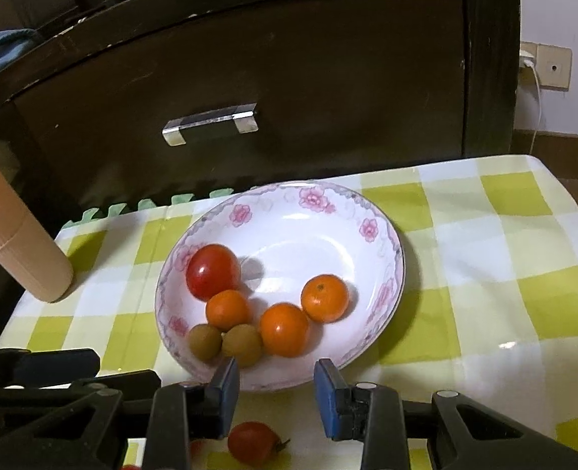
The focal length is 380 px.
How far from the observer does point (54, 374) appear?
155 millimetres

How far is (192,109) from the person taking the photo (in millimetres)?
329

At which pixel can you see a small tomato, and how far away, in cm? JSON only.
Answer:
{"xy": [252, 442], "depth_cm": 19.4}

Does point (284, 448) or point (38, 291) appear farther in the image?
point (38, 291)

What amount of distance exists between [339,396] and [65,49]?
36.7cm

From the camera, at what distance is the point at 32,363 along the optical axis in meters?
0.147

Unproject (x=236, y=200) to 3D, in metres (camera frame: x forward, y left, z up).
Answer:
(0.325, 0.045, 0.030)

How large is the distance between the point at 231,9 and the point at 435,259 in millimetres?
250

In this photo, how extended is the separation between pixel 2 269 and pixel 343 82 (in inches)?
17.14

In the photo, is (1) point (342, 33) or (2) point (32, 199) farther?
(2) point (32, 199)

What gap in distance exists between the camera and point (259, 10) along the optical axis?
25.7 centimetres

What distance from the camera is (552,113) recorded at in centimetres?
62.6

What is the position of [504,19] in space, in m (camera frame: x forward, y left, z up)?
(0.223, -0.167, 0.174)

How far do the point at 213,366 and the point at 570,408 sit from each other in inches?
9.29

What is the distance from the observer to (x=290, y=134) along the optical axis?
13.31 inches

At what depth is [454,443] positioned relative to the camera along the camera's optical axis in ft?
0.201

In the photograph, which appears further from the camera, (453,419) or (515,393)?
(515,393)

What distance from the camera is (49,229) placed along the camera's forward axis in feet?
1.429
